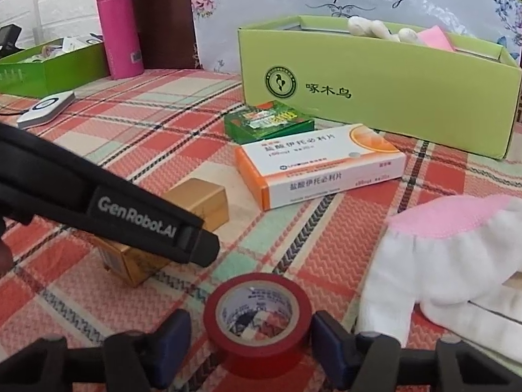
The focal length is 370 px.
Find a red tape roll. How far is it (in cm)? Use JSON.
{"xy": [255, 350], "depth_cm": 12.3}
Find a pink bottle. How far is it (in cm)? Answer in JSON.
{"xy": [114, 2], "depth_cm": 51.2}
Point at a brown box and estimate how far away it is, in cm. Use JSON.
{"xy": [202, 198], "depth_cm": 21.5}
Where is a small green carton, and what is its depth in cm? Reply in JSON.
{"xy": [459, 99], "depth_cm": 26.8}
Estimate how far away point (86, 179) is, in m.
0.09
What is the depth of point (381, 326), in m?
0.14
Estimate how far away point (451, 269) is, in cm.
15.8
